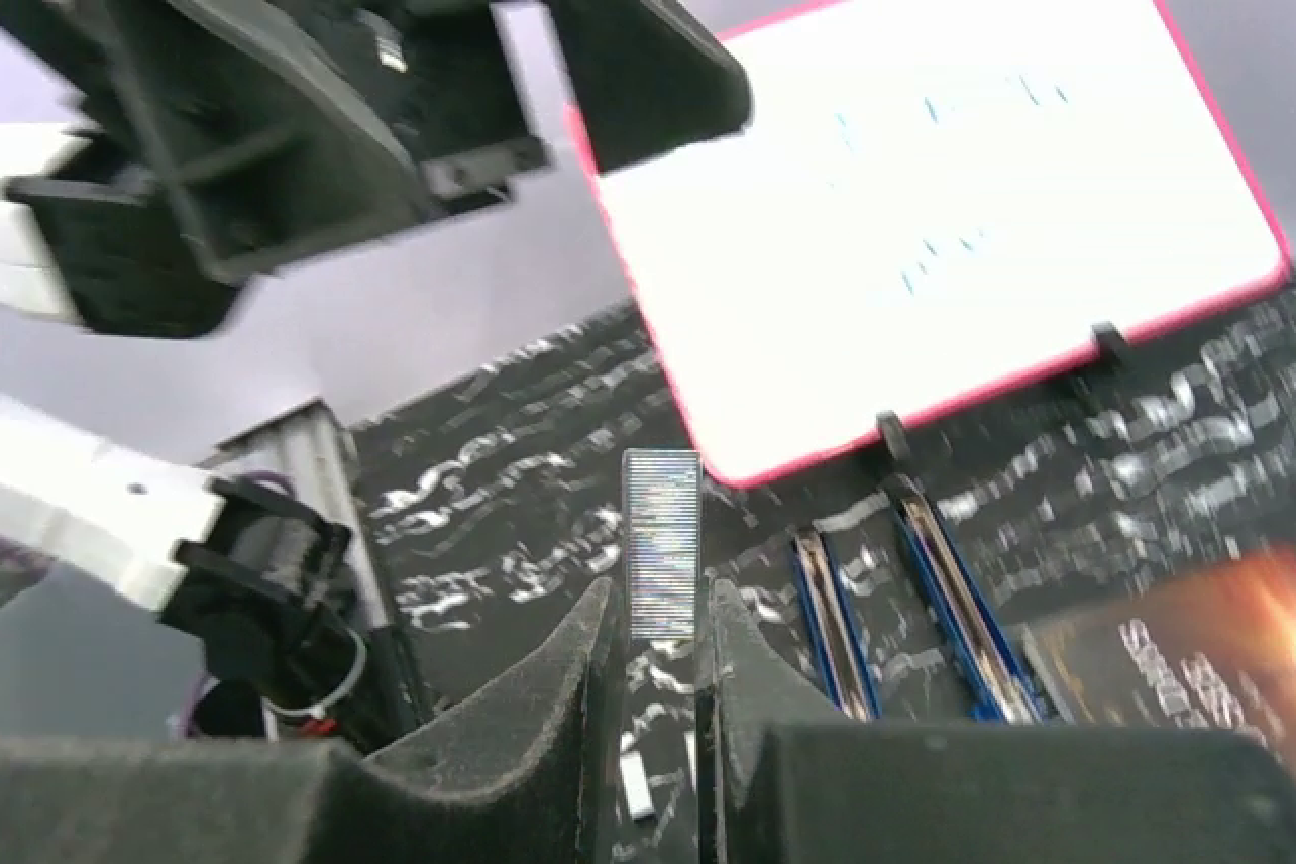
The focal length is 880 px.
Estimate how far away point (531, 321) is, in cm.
82.2
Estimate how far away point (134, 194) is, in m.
0.291
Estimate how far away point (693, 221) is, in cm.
58.6
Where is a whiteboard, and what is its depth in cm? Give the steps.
Location: (980, 192)
Edges: (638, 301), (1200, 86)
Apparent span = √((1200 − 638)² + (301 − 86)²) = 602 px
Real span ≈ 41.3 cm
Distance = focal length × real span / apparent span = 880 × 41.3 / 602 = 60.4 cm
